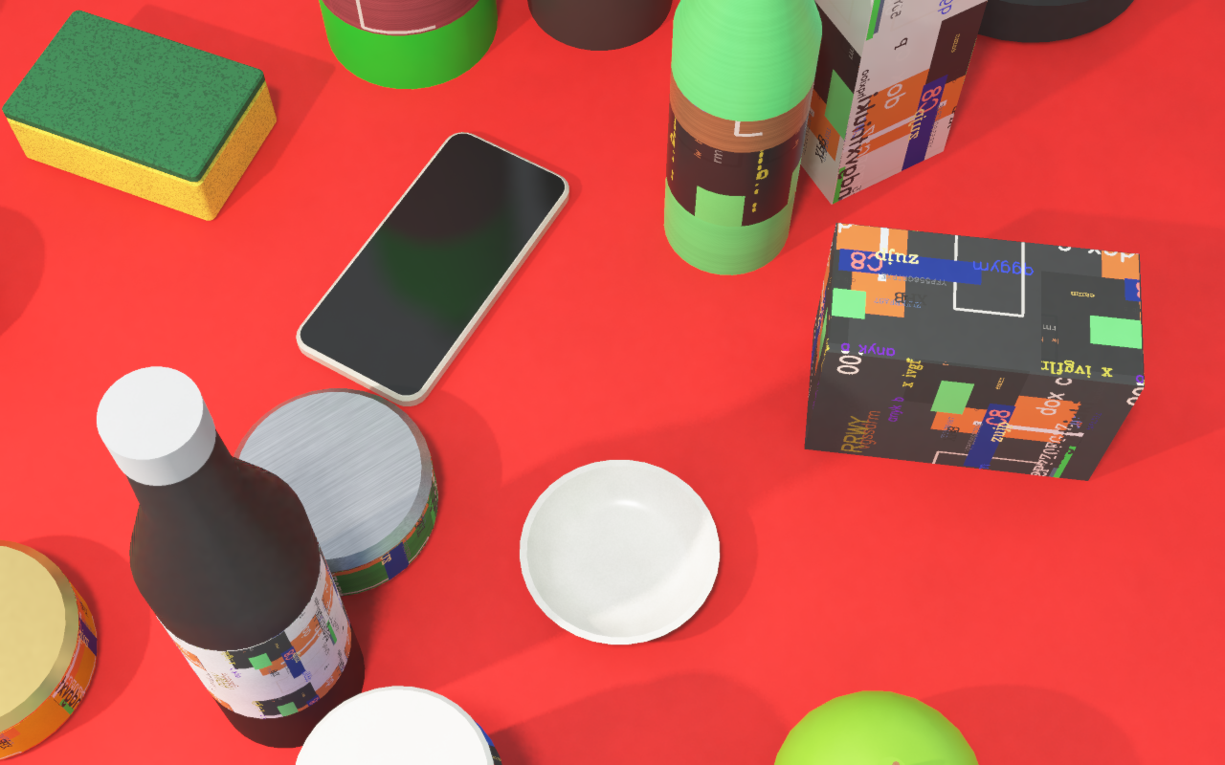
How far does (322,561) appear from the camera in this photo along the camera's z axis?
565 mm

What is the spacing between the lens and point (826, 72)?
716 mm

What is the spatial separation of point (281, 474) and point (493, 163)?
19.8cm

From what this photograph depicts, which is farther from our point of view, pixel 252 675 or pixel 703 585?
pixel 703 585

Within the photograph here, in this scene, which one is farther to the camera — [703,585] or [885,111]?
[885,111]

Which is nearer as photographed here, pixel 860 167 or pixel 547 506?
pixel 547 506

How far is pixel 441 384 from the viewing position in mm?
727

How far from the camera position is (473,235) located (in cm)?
75.6

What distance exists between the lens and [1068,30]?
0.813m

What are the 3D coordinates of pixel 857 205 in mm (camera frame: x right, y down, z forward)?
(117, -85, 775)

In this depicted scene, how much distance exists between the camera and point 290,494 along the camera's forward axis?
1.776ft

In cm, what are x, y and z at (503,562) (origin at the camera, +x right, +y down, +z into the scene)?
(-4.6, 7.7, 68.5)

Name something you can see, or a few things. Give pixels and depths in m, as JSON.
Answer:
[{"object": "bottle", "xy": [230, 564], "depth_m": 0.510}, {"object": "bowl", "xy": [619, 552], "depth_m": 0.683}]

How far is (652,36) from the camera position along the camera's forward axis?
826 mm

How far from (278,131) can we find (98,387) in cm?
15.9

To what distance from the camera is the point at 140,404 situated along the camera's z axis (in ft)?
1.509

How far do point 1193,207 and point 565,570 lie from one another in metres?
0.353

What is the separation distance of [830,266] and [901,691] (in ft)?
0.582
